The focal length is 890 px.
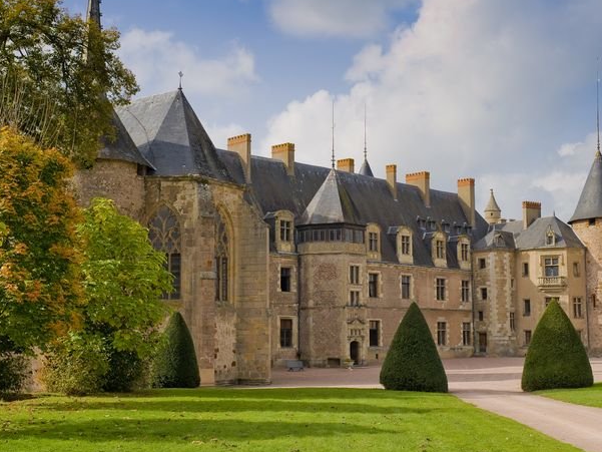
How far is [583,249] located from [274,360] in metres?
22.2

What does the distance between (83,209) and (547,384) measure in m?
14.4

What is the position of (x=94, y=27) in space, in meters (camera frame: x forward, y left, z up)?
(26.61, 6.17, 5.93)

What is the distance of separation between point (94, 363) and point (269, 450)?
10999mm

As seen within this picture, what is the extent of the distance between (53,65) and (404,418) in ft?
53.1

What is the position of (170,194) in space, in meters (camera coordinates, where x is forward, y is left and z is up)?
(30.90, 4.52, 1.08)

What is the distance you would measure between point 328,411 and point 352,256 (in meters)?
26.0

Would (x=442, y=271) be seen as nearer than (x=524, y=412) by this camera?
No

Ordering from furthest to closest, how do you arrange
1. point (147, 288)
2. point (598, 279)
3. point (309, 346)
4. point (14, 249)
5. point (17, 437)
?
point (598, 279), point (309, 346), point (147, 288), point (14, 249), point (17, 437)

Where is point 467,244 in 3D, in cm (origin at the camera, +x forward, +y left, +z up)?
(5692, -1062, -115)

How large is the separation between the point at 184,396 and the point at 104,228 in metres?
4.82

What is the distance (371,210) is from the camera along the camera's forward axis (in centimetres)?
5164

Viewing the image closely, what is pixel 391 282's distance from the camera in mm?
50491

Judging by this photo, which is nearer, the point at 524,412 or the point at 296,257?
the point at 524,412

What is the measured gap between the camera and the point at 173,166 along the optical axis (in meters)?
31.2

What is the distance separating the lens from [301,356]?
147 feet

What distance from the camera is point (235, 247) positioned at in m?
33.1

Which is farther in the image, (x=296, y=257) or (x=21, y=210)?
(x=296, y=257)

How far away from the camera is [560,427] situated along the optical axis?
16881mm

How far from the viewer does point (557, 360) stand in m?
26.6

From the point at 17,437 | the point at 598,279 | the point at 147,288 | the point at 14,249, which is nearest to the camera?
the point at 17,437

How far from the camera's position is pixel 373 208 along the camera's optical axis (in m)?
52.0

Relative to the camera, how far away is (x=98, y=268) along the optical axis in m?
22.4
